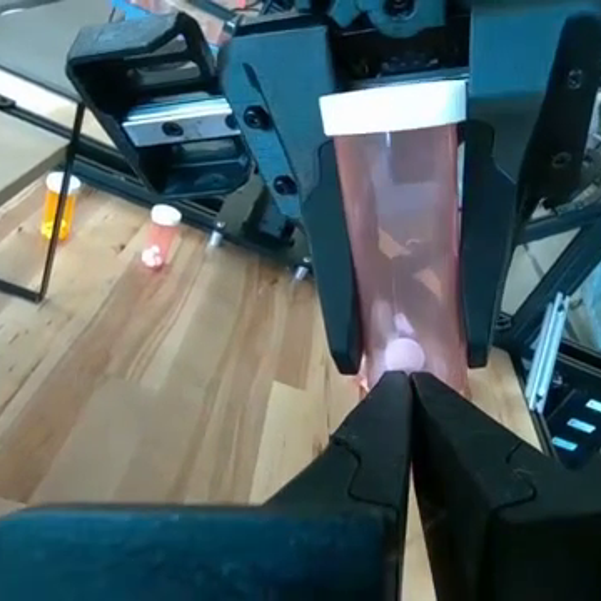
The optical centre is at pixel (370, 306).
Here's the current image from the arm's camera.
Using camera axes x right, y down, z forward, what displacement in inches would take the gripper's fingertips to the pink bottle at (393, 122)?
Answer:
(-0.2, -2.4, 0.5)
